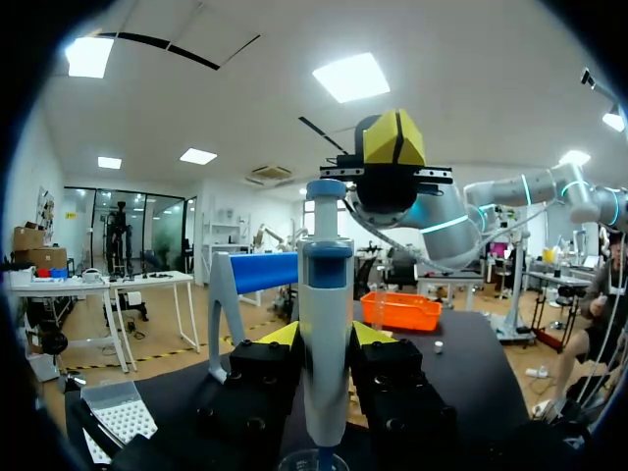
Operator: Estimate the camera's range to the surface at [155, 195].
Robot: Around 407.3 centimeters.
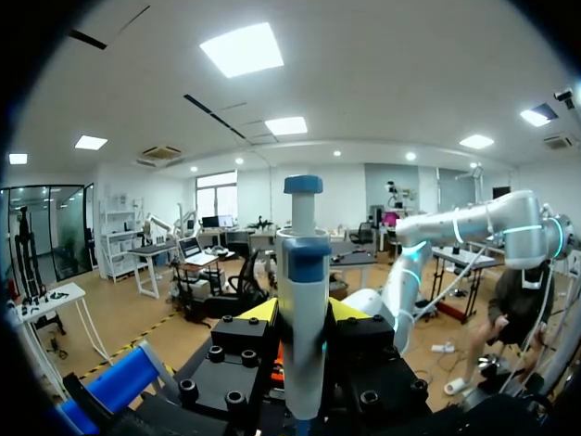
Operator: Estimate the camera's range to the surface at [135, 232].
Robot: Around 358.7 centimeters.
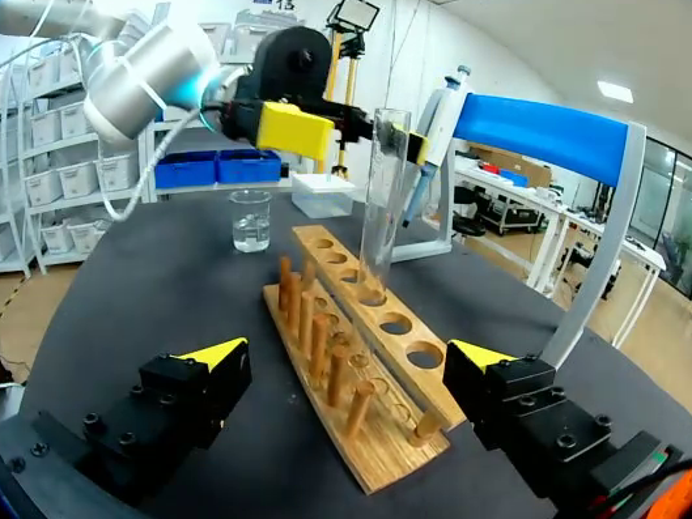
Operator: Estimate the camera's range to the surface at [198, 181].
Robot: Around 149.8 centimeters.
